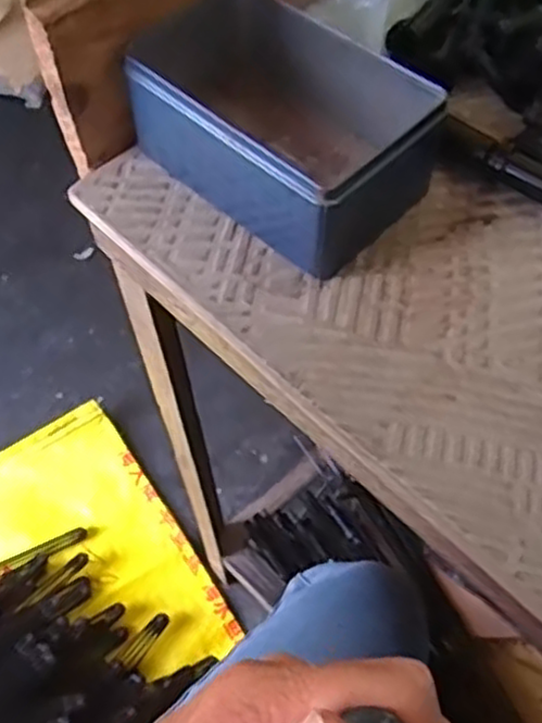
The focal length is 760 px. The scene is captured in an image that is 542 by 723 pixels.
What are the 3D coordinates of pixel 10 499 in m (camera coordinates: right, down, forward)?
(-0.400, 0.212, 1.162)

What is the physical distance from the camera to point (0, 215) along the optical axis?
1473 mm

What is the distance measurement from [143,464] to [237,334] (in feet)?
2.76

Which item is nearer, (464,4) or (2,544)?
(464,4)

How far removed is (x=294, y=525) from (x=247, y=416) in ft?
0.90

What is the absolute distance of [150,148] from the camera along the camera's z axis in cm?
45.2

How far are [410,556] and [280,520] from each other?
20.8 centimetres

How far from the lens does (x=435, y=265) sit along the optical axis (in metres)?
0.40

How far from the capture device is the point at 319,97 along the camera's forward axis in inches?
16.99

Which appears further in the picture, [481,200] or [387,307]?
[481,200]

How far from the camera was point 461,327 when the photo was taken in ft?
1.24

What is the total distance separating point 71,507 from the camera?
1155 mm

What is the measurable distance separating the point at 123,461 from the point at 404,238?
85.3cm

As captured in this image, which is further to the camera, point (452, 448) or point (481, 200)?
point (481, 200)

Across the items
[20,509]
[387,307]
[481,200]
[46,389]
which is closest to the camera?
[387,307]

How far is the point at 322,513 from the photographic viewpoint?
1.02 metres

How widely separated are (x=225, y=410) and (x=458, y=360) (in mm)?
897

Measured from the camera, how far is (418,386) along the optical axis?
361 mm

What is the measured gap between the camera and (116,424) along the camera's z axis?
1.21m

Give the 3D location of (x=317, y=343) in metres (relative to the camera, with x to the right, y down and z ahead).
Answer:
(0.023, -0.009, 0.375)

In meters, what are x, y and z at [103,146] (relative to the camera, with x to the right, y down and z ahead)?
(-0.096, -0.124, 0.444)

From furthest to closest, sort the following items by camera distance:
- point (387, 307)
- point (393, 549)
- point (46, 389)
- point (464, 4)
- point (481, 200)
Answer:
point (46, 389) > point (393, 549) > point (464, 4) > point (481, 200) > point (387, 307)

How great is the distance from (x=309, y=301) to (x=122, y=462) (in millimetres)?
849
